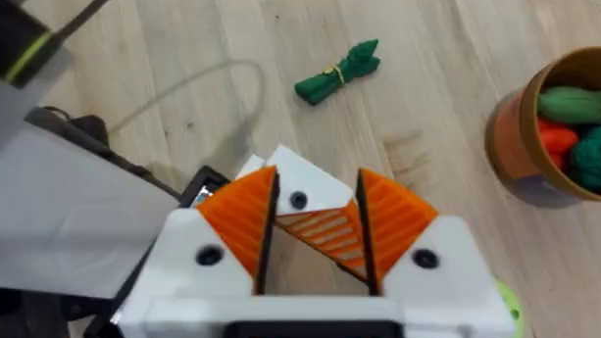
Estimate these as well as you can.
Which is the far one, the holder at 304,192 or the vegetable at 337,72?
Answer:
The vegetable
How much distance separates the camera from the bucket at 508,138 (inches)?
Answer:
13.5in
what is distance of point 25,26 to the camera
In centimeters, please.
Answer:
9.9cm
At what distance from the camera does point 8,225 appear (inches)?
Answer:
5.0in
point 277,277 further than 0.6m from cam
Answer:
No
